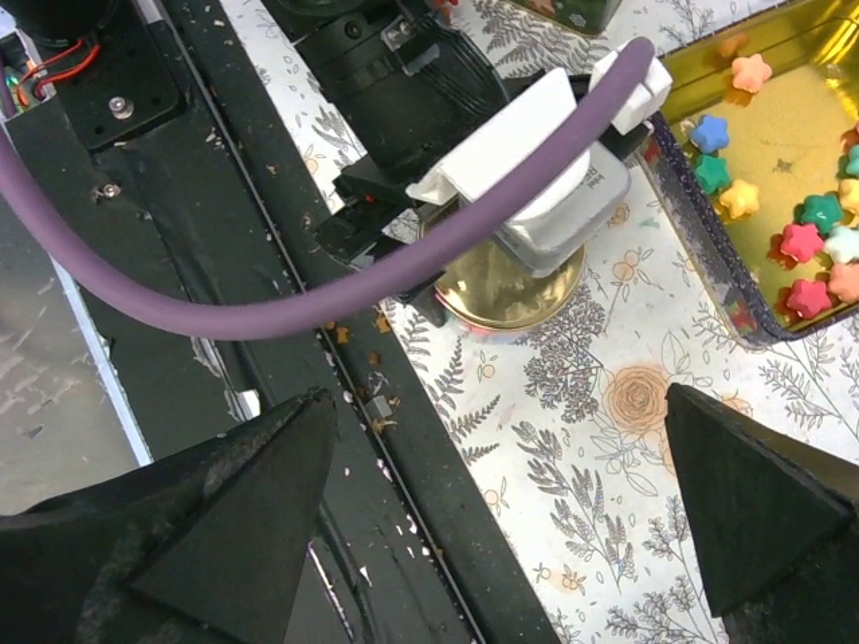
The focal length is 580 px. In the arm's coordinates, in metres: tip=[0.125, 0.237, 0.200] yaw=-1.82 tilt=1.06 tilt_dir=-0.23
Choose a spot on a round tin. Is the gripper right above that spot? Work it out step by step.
Round tin: pixel (498, 301)
Where the gripper would land: (514, 420)
Error right in the picture ≈ -0.006 m
Error up in the picture ≈ 0.054 m
Picture right, in the arm's axes = (cos(yaw), sin(yaw)) = (cos(-1.82), sin(-1.82)) = (-0.247, -0.969)
Picture up, in the arm's axes = (-sin(yaw), cos(yaw)) = (0.969, -0.247)
Move = error right × picture right + error up × picture up = -0.006 × (-0.247, -0.969) + 0.054 × (0.969, -0.247) = (0.054, -0.008) m
New position = tip + move = (0.125, 0.237) + (0.054, -0.008) = (0.179, 0.229) m
Length of the move = √(0.054² + (-0.008)²) = 0.055 m
Lined up (within 0.02 m)? 0.055 ≥ 0.02, so no
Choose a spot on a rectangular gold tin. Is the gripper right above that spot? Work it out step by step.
Rectangular gold tin: pixel (834, 43)
Where the gripper would land: (514, 420)
Error right in the picture ≈ 0.208 m
Error up in the picture ≈ 0.237 m
Picture right, in the arm's axes = (cos(yaw), sin(yaw)) = (cos(-1.82), sin(-1.82)) = (-0.247, -0.969)
Picture up, in the arm's axes = (-sin(yaw), cos(yaw)) = (0.969, -0.247)
Move = error right × picture right + error up × picture up = 0.208 × (-0.247, -0.969) + 0.237 × (0.969, -0.247) = (0.178, -0.260) m
New position = tip + move = (0.125, 0.237) + (0.178, -0.260) = (0.303, -0.023) m
Length of the move = √(0.178² + (-0.260)²) = 0.315 m
Lined up (within 0.02 m)? 0.315 ≥ 0.02, so no
